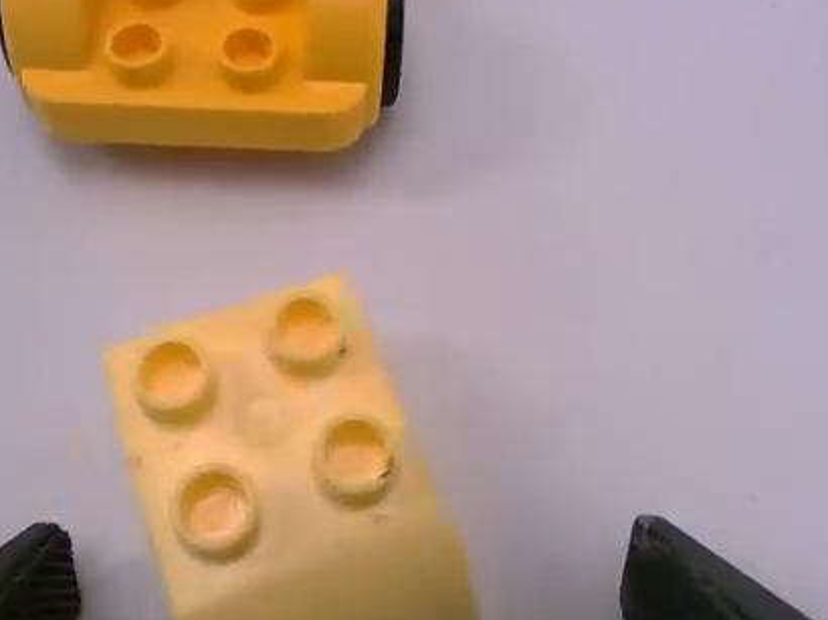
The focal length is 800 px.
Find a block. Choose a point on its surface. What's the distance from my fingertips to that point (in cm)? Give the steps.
Where the fingertips would meet: at (347, 566), depth ≈ 9.5 cm
Block: at (263, 425), depth ≈ 9.0 cm
Forward = object depth − fingertip depth = 9.0 − 9.5 = -0.5 cm
Right of the fingertips ≈ -1.0 cm
Down from the fingertips ≈ -1.8 cm
Distance = √(forward² + right² + down²) = √((-0.5)² + (-1.0)² + (-1.8)²) = 2.1 cm
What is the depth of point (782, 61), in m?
0.150
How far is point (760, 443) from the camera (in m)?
0.114
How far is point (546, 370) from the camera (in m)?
0.118
